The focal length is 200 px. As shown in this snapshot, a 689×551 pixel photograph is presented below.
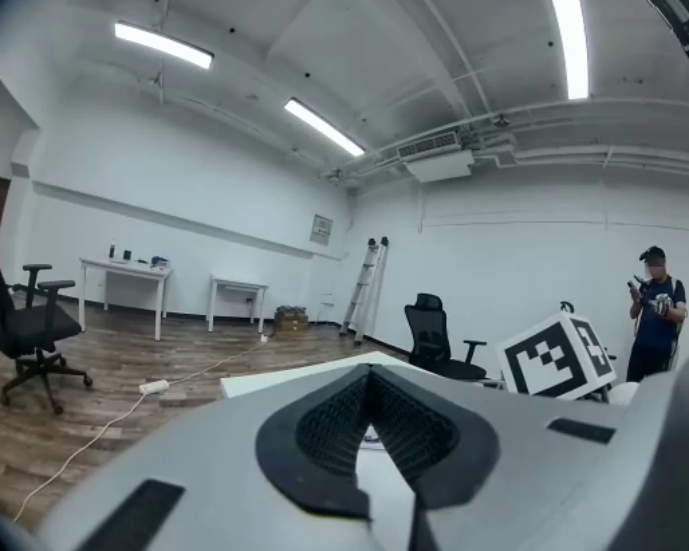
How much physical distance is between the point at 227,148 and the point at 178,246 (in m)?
1.626

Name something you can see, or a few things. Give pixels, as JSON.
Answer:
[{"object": "person", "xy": [654, 310]}]

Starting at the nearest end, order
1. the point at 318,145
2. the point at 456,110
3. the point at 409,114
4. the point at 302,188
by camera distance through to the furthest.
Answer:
the point at 456,110, the point at 409,114, the point at 318,145, the point at 302,188

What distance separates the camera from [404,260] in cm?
318.7

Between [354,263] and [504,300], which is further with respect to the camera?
[354,263]

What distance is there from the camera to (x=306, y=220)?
3.679 meters

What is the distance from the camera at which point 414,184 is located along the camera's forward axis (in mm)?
3230

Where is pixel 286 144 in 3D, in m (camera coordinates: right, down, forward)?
(-0.955, -2.051, 2.818)

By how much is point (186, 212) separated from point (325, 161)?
2.340 meters

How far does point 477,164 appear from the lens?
215.9 cm

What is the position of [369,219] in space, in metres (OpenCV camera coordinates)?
(0.482, -1.121, 3.892)

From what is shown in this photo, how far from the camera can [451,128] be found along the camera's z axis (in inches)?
80.13

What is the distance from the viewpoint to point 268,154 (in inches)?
120.30

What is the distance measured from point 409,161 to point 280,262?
264.4cm

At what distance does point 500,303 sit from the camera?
2.030m

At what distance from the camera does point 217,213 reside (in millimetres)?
2740

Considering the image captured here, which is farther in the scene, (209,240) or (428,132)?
(209,240)

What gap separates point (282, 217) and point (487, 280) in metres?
3.294
